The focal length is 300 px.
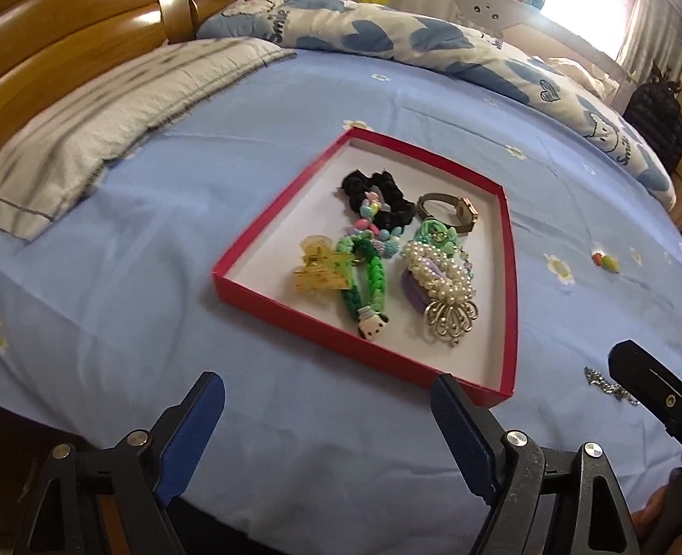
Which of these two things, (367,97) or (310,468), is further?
(367,97)

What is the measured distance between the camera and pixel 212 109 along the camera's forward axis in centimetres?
41.0

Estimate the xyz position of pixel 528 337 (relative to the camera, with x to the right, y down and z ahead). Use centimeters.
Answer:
(16.6, 5.0, 22.4)

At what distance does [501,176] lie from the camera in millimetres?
401

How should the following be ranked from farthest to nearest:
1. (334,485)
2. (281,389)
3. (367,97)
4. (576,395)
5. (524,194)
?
1. (367,97)
2. (524,194)
3. (576,395)
4. (281,389)
5. (334,485)

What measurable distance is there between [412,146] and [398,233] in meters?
0.16

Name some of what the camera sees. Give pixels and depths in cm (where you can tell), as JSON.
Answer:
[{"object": "window", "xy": [592, 11]}, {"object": "pillow", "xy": [97, 136], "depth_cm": 26.6}]

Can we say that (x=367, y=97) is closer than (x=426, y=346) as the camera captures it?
No

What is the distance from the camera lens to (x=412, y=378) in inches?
7.01

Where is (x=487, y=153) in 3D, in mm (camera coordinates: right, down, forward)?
(250, -214, 439)

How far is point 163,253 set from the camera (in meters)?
0.22

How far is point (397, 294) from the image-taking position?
22.9cm

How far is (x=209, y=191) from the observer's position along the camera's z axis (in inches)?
11.03

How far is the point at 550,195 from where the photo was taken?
40.3 cm

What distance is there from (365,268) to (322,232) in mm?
52

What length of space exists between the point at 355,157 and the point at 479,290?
0.21 meters

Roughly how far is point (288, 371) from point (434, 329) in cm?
10.5

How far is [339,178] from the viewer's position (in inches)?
12.43
